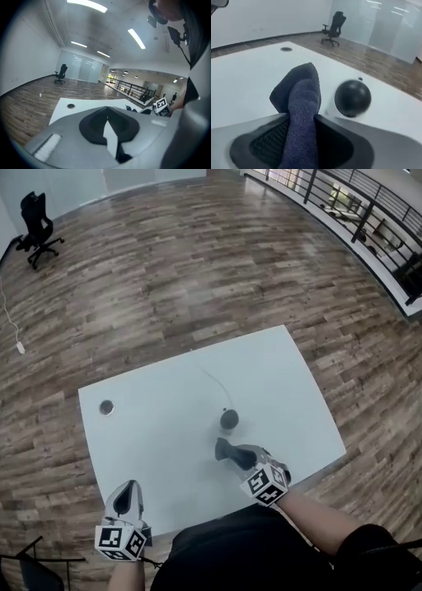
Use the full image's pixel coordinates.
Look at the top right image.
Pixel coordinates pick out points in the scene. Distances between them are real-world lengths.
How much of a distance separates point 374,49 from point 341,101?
4.661m

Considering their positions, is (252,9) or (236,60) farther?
(252,9)

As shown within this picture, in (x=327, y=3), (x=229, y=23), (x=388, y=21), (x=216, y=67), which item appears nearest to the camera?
(x=216, y=67)

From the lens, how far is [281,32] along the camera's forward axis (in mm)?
2946

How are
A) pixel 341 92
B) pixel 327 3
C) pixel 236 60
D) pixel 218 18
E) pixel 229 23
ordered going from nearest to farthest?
pixel 341 92 < pixel 236 60 < pixel 218 18 < pixel 229 23 < pixel 327 3

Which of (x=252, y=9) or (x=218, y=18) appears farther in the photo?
(x=252, y=9)

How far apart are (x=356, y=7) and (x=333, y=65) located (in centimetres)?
464.8

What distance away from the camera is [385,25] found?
10.826 feet

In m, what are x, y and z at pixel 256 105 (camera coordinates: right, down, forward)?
(-0.143, 0.055, 0.225)

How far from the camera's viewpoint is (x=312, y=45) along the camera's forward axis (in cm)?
291.1

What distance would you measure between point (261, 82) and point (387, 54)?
475.3cm

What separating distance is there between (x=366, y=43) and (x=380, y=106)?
4580mm

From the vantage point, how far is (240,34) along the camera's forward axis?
1.954 m

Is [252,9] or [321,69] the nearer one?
[321,69]

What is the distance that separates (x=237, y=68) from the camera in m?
0.303

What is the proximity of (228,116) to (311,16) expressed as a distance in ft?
14.401

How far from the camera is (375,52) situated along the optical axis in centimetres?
349.5

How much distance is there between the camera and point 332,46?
319.3 centimetres

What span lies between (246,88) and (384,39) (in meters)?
4.779

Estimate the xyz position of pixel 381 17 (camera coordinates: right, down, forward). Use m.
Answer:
(2.649, -2.495, 3.226)

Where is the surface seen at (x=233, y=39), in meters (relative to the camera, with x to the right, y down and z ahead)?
(-2.025, -1.041, 1.889)

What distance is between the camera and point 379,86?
38.3 centimetres

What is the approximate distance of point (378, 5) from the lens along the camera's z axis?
3.053m
